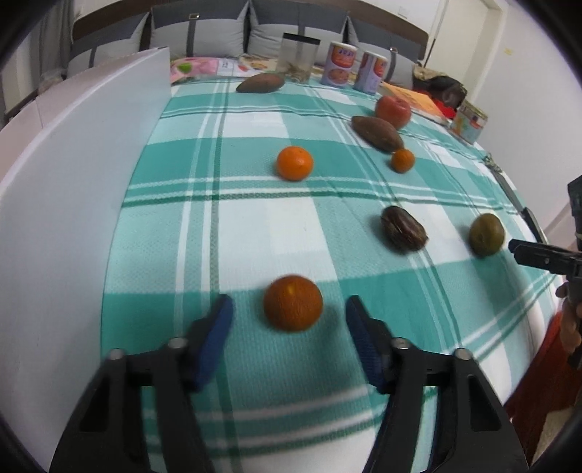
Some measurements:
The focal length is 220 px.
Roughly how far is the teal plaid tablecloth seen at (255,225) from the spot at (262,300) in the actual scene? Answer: It comes to 5.6 cm.
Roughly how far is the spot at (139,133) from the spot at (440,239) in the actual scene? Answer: It comes to 32.9 cm.
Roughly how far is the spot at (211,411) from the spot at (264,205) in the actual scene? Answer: It comes to 14.7 cm.
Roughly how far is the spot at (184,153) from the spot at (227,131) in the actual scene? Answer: It comes to 6.2 cm.
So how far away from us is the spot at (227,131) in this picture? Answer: About 23.4 cm.
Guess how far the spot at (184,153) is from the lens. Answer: Looks like 20.0 cm.
